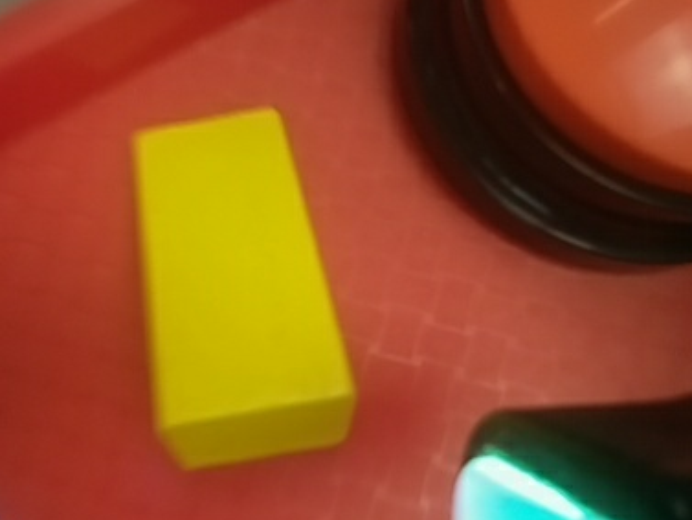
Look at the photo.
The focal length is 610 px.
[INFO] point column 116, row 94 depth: 5 in
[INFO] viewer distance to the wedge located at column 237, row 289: 4 in
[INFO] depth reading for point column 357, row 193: 5 in
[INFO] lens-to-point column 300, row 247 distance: 4 in
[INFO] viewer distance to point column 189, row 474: 4 in
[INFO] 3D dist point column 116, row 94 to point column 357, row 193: 2 in
